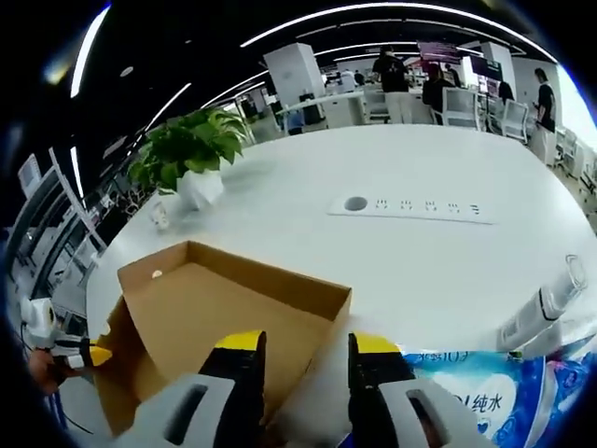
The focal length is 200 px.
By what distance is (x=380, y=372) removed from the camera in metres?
0.064

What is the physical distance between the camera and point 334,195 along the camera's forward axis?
38.0 cm

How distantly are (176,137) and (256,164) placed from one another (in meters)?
0.356

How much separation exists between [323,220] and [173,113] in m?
6.678

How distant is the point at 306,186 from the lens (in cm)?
44.3

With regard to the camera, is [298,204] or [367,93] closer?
[298,204]

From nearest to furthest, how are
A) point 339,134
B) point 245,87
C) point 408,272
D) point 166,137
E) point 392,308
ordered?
point 392,308
point 408,272
point 166,137
point 339,134
point 245,87

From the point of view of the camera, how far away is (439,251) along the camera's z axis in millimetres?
219

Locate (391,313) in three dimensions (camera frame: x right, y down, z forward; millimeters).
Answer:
(91, 78, 188)

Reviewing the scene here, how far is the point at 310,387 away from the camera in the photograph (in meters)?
0.155

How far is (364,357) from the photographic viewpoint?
0.255 feet

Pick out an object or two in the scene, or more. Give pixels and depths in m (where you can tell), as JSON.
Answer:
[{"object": "flat white socket strip", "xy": [410, 205], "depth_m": 0.297}, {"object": "soft blue-and-white plastic pack", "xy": [485, 392]}]

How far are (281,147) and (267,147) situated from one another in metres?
0.116

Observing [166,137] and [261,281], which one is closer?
[261,281]

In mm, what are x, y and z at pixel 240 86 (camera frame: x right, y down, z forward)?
(-2044, -4745, 4454)

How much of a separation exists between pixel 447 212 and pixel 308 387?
0.314 m

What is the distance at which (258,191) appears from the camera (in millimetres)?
500

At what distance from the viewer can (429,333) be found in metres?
0.156
